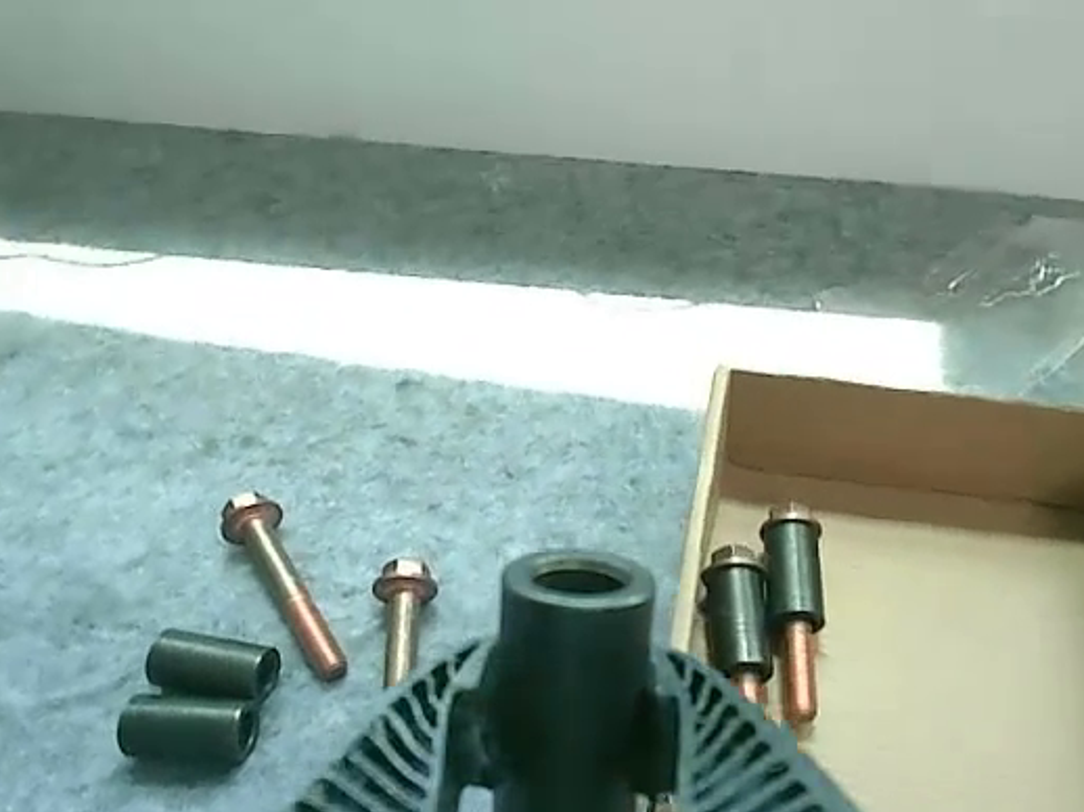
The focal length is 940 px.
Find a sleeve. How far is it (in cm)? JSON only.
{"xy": [570, 708], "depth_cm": 11.4}
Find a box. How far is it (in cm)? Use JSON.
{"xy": [911, 440], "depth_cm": 32.7}
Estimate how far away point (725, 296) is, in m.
0.42
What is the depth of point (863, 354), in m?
0.40
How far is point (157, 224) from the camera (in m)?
0.45
